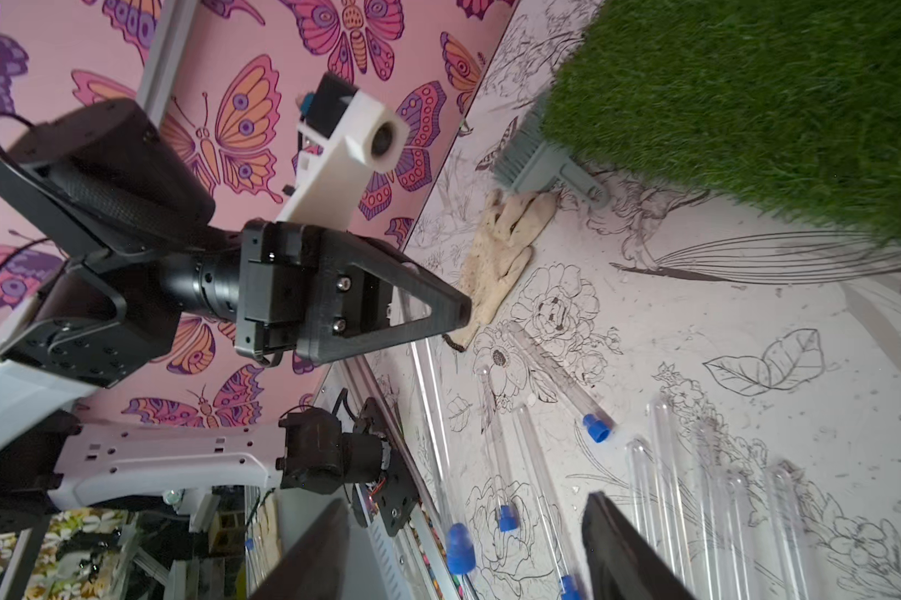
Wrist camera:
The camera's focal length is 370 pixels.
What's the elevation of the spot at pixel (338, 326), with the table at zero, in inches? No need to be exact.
9 in
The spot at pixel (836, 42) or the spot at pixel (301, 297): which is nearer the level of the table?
The spot at pixel (836, 42)
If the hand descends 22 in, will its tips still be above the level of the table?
No
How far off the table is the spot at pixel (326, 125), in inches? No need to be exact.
11 in
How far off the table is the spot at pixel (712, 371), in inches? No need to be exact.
0 in
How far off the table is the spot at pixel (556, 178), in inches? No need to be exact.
0 in
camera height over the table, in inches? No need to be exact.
12 in
